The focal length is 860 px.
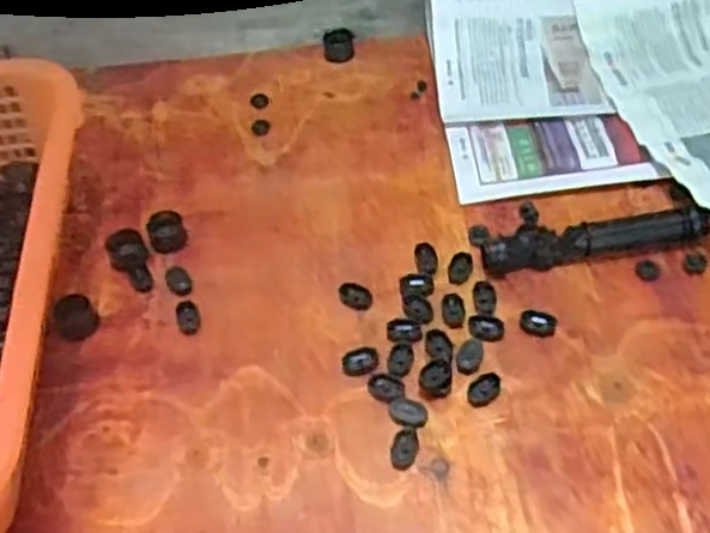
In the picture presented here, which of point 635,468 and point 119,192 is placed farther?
point 119,192

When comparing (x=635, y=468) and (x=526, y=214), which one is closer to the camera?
(x=635, y=468)

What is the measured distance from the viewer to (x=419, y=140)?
62.9 centimetres

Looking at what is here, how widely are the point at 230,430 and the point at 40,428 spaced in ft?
0.38

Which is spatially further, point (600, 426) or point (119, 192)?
point (119, 192)

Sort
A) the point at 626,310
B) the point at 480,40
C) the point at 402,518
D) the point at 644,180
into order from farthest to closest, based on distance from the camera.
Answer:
the point at 480,40, the point at 644,180, the point at 626,310, the point at 402,518

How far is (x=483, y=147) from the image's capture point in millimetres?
608

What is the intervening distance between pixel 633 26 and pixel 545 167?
14.9 centimetres

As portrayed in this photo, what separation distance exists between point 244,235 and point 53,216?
0.14 meters

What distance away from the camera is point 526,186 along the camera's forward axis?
588mm

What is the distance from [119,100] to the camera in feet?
2.23

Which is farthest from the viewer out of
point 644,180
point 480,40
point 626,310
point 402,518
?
point 480,40

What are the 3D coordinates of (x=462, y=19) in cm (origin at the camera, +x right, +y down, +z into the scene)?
(8.1, -18.6, 64.7)

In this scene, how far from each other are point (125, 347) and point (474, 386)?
0.22m

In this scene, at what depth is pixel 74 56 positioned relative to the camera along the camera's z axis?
2.250ft

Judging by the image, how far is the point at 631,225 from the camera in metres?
0.54

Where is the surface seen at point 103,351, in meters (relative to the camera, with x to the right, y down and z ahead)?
(-0.156, 0.053, 0.536)

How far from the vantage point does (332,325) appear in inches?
20.89

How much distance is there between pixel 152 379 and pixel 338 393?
11.4 centimetres

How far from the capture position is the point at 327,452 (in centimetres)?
47.9

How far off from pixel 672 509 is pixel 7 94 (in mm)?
485

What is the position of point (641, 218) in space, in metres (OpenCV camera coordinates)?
(0.182, -0.030, 0.543)

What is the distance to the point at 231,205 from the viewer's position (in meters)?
0.60
